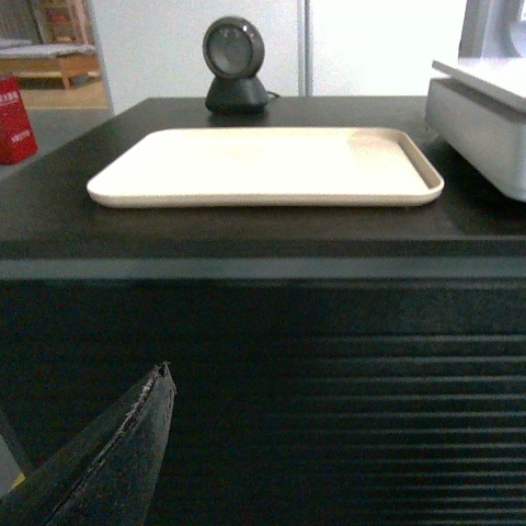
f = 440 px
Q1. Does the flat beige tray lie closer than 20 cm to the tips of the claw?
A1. no

